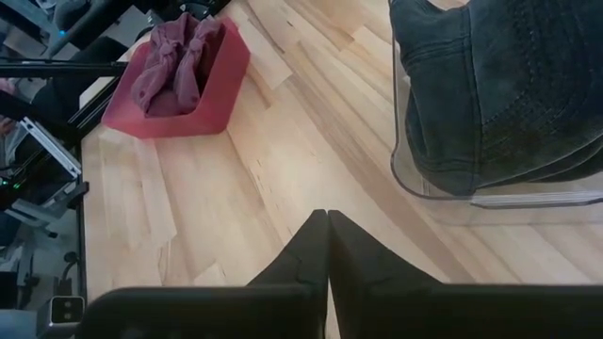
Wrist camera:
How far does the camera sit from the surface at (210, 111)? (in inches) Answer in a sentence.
The z-distance from the camera to the surface at (210, 111) is 17.6 inches.

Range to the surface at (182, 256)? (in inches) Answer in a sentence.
Measured from the camera, the surface at (182, 256) is 16.6 inches away.

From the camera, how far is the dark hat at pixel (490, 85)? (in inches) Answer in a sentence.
The camera's distance to the dark hat at pixel (490, 85) comes out to 8.1 inches.

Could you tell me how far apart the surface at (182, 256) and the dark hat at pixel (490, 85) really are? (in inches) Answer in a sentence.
distance from the surface at (182, 256) to the dark hat at pixel (490, 85) is roughly 15.9 inches

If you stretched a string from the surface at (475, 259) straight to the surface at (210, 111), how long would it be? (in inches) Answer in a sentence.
Measured in 3D, the distance from the surface at (475, 259) to the surface at (210, 111) is 14.7 inches.

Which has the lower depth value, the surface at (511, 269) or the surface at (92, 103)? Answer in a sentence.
In the depth comparison of the surface at (511, 269) and the surface at (92, 103), the closer one is the surface at (511, 269).

